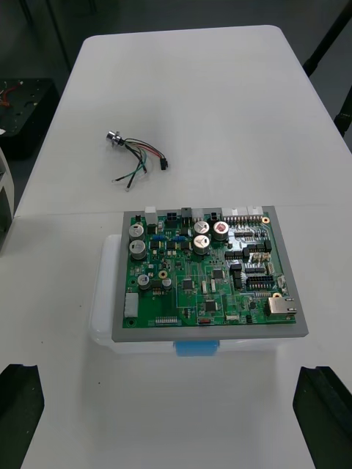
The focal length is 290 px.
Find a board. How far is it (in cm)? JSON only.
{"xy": [212, 289], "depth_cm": 30.6}
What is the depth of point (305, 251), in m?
0.493
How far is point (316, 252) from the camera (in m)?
0.491
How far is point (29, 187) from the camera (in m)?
0.615
